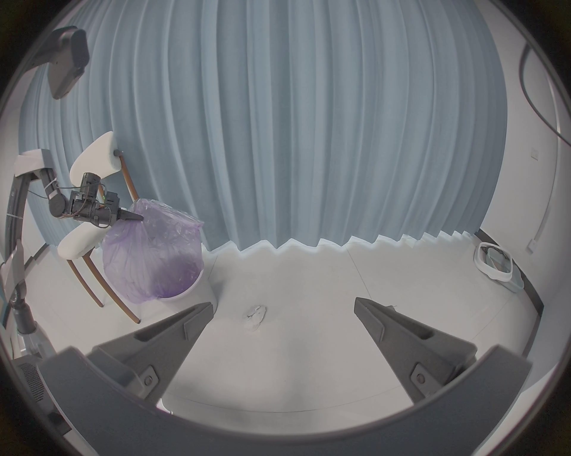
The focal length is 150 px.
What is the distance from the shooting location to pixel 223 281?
708 millimetres

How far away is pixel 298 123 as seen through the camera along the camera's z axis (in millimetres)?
563

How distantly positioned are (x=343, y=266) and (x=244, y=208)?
580mm

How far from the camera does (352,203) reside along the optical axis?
70.5 centimetres

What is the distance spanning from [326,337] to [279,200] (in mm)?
606

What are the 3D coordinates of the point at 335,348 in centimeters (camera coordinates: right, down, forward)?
(17.4, 41.3, 43.0)

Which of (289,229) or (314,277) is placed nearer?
(314,277)

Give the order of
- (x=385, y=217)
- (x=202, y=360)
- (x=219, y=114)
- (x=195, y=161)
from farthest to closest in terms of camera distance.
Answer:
(x=385, y=217) → (x=195, y=161) → (x=219, y=114) → (x=202, y=360)

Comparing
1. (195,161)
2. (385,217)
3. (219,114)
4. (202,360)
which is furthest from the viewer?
(385,217)

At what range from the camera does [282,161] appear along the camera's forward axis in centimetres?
63.2

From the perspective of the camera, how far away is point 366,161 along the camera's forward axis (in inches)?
23.59

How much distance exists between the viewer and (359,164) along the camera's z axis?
1.968 ft

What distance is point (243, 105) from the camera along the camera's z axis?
0.519 meters

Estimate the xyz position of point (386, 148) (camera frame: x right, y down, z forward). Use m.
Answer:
(0.442, -0.350, 0.550)

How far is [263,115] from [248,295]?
29.90 inches

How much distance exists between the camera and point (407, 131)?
49.2 cm

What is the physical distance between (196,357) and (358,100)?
3.737ft

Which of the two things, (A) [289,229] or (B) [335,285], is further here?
(A) [289,229]

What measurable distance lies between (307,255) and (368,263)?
328 millimetres

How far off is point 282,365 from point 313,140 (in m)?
0.835

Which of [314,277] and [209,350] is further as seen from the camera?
[314,277]

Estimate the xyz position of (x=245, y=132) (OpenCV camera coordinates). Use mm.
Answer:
(-171, -411, 584)

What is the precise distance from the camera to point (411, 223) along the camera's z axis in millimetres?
762
